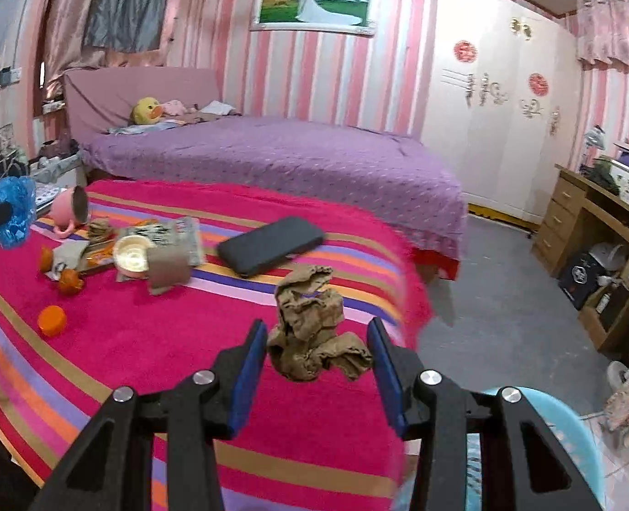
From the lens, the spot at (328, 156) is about 110.5 centimetres away.
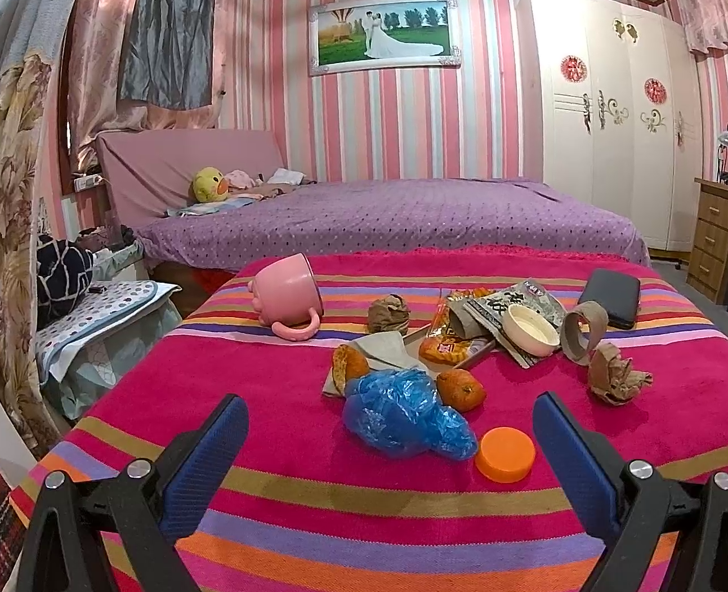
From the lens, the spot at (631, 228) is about 94.2 centimetres away.
